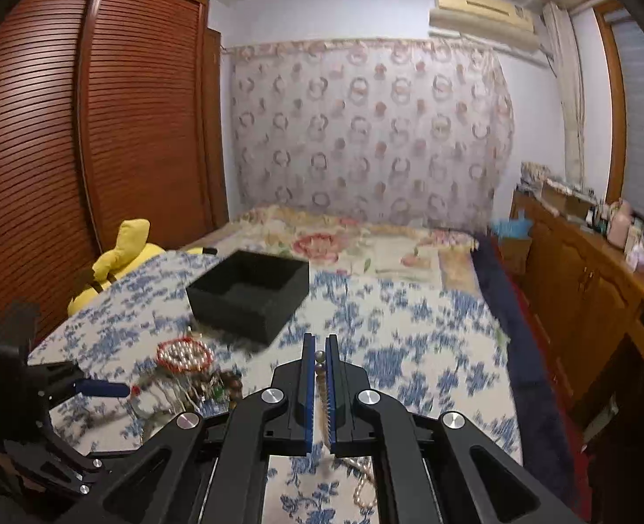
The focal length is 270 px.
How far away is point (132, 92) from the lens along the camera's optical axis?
73.5 cm

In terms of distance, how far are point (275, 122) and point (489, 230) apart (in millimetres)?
1902

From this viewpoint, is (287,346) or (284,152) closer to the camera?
(287,346)

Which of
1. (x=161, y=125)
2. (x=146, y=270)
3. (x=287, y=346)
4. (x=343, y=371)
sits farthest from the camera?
(x=161, y=125)

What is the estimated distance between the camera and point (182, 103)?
40.88 inches

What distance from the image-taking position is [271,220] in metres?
1.467

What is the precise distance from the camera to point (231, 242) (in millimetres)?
1204

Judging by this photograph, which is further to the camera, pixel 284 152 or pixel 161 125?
pixel 284 152

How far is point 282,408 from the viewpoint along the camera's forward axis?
0.071 metres

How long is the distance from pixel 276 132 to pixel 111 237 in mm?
1660

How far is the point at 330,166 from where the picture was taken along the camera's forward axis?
2.101 metres

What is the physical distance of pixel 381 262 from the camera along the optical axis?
112.6cm

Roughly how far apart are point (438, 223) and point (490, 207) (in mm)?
467

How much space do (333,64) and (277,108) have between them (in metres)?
0.601

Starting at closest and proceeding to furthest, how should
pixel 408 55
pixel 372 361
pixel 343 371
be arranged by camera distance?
1. pixel 343 371
2. pixel 372 361
3. pixel 408 55

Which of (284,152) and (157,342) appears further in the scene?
(284,152)

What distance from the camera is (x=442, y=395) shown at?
24.2 cm

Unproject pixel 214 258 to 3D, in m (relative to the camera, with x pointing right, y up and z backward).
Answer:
(-0.223, 0.010, -0.533)

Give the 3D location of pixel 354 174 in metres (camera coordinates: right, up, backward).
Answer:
(0.256, 0.705, -2.084)

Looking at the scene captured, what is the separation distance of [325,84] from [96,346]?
218.7 cm

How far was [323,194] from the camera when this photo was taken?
221.8cm

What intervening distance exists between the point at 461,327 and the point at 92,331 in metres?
0.573

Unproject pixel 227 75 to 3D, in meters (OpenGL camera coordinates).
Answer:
(-0.837, 1.684, -1.906)
